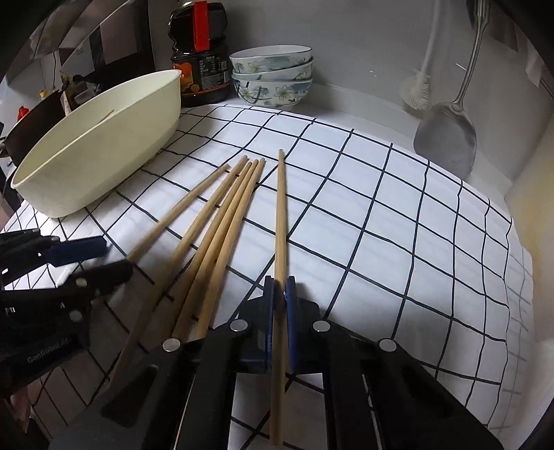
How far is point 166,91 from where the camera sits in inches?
6.29

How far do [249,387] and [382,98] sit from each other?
15.19 inches

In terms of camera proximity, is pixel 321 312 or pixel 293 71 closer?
pixel 321 312

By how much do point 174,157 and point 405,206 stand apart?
242 mm

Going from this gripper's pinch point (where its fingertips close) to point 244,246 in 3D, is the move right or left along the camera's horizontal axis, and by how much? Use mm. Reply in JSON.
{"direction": "left", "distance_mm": 24}

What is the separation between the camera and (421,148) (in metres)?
0.202

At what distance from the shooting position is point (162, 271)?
0.129m

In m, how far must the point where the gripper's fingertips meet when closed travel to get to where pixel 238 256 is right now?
0.037

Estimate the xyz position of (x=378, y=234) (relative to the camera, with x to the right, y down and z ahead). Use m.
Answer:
(0.079, -0.002, 0.155)

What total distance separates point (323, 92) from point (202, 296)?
34.2 cm

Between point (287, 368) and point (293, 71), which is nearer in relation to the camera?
point (287, 368)

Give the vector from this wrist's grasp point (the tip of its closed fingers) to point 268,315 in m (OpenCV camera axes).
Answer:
(-0.005, -0.003, -0.043)

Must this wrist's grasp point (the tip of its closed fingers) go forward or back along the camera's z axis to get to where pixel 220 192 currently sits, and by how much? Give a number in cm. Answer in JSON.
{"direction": "forward", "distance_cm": 4.1}

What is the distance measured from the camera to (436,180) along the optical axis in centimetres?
17.6

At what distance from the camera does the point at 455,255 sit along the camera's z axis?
0.144m

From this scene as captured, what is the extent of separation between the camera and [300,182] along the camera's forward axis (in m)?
0.184

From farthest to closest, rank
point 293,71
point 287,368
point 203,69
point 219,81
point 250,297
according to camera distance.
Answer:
point 219,81, point 203,69, point 293,71, point 250,297, point 287,368

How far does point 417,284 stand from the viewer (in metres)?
0.130

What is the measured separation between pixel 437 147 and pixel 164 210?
0.986 ft

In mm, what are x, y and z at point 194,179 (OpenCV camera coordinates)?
(-78, -52, 182)

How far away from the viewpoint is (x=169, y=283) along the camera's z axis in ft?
0.412

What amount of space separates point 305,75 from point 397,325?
0.294m

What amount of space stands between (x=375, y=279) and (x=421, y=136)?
19.9 centimetres

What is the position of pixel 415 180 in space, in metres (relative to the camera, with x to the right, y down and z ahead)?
(0.141, -0.058, 0.180)

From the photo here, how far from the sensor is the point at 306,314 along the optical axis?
90 millimetres

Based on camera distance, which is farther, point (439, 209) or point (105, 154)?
point (439, 209)

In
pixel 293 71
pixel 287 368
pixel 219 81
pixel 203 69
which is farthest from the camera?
pixel 219 81
